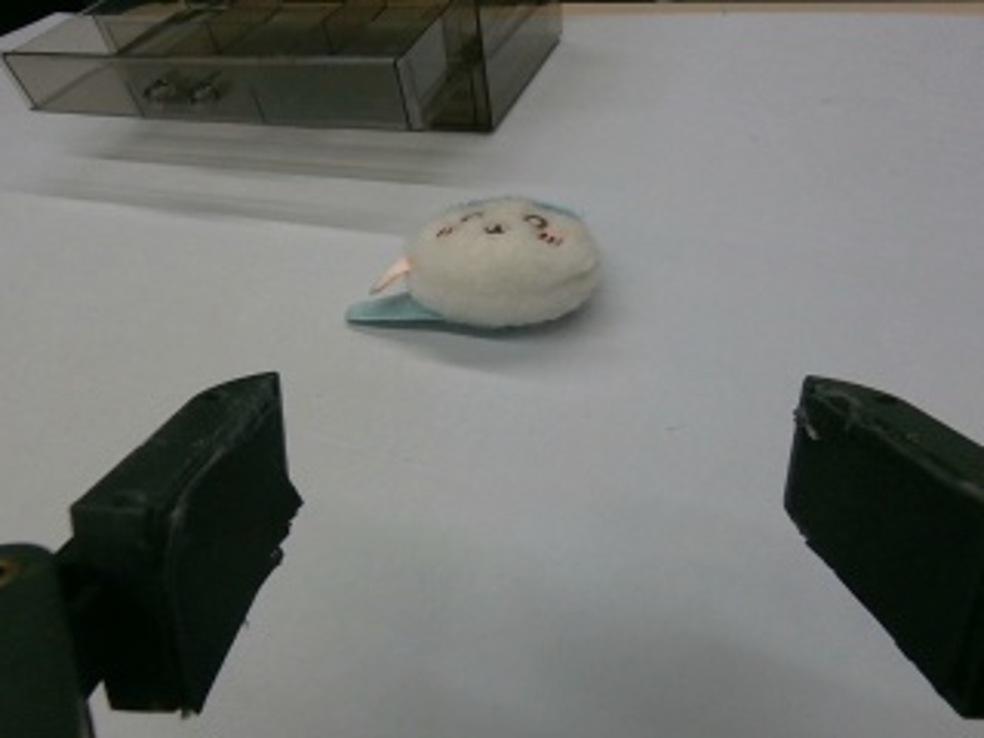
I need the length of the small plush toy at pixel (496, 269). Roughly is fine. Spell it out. seven centimetres
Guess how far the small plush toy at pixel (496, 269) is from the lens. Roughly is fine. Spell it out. twenty centimetres
